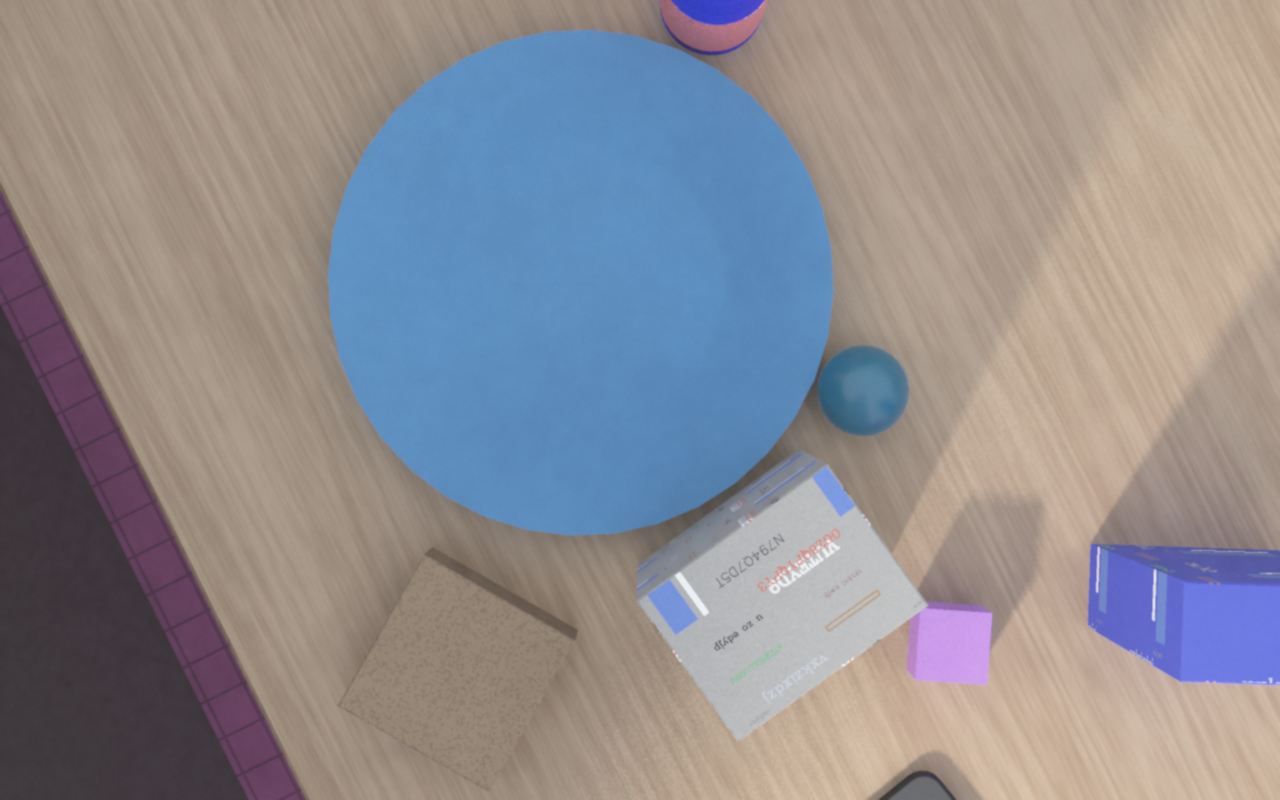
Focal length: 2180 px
Along the viewing direction, how far away is the spot at (1223, 423), in centimeters? Number only.
=> 103.8
I'm trying to tell which is farther from the camera, the plate at (580, 282) or the box at (774, 591).
=> plate
Tell me the distance from the camera to the block at (950, 643). I need it in centimeters. Number only.
=> 100.6
